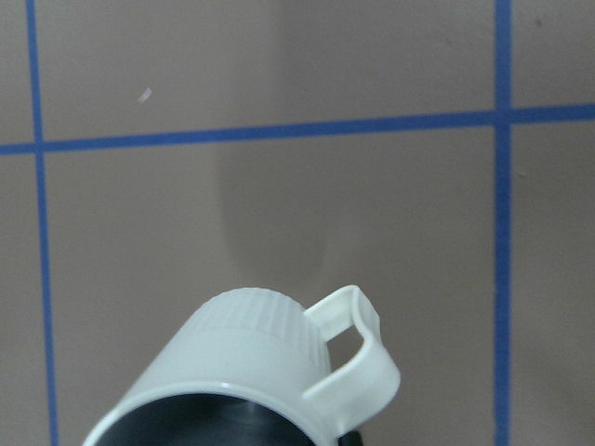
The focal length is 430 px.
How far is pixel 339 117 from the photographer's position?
0.993ft

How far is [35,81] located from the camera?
1.213 feet

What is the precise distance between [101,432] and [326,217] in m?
0.205

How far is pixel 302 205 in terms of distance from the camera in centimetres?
31.3

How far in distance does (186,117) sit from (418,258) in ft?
0.667

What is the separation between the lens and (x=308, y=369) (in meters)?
0.149

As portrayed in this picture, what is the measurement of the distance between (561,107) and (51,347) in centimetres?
44.5

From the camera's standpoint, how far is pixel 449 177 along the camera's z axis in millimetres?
286

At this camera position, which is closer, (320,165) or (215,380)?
(215,380)

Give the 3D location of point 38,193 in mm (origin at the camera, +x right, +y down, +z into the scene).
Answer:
(-229, -25, 378)

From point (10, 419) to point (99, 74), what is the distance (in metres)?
0.333

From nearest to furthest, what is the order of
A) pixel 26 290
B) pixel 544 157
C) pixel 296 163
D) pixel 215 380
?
pixel 215 380
pixel 544 157
pixel 296 163
pixel 26 290

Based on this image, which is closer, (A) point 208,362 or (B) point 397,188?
(A) point 208,362

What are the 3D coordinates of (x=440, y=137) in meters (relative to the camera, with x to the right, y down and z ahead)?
(0.094, -0.056, 0.286)

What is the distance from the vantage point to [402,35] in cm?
28.9

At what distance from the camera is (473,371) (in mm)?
289

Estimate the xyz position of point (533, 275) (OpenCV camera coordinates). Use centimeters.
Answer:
(15.0, 3.5, 27.6)

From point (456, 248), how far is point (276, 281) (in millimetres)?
129

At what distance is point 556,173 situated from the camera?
0.879 ft

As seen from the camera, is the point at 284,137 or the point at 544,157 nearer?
the point at 544,157

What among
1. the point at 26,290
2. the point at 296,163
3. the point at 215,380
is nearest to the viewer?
the point at 215,380

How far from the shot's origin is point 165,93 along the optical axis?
1.105 ft

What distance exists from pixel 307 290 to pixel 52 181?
0.798 feet
